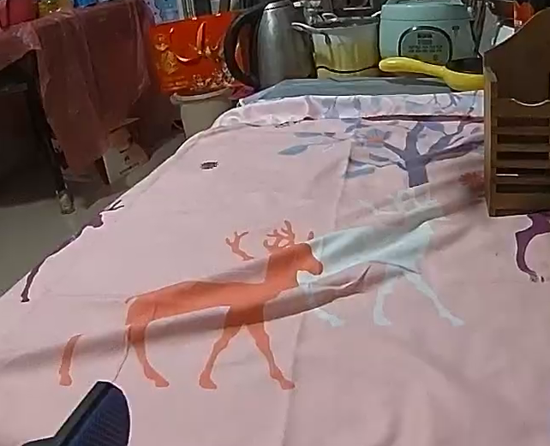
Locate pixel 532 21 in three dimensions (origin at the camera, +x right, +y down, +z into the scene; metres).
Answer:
(0.247, -0.202, 0.448)

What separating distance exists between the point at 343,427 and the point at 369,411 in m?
0.020

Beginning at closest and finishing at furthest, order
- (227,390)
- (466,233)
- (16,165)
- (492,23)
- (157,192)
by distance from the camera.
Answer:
(227,390) < (466,233) < (157,192) < (492,23) < (16,165)

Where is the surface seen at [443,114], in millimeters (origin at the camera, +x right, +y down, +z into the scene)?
(253, -168, 764)

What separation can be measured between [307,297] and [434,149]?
343mm

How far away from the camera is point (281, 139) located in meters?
0.764

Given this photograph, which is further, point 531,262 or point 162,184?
point 162,184

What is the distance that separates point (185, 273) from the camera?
1.500 ft

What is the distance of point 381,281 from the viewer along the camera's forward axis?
1.349 ft

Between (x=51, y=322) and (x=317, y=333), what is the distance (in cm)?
22.5

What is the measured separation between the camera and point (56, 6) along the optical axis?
1.755 meters

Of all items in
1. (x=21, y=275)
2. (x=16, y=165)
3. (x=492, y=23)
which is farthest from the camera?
(x=16, y=165)

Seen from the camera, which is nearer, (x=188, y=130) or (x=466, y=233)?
(x=466, y=233)

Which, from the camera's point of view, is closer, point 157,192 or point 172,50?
point 157,192

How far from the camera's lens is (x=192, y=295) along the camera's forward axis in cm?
42.2

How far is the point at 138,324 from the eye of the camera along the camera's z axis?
395 millimetres

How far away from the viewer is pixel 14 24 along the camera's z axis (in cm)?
159.7

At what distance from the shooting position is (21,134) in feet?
8.096

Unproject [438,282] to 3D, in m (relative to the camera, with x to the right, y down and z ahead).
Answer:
(0.128, 0.047, 0.400)

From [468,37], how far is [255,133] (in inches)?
23.07

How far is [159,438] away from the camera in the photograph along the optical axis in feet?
0.965

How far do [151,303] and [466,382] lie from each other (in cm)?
25.2
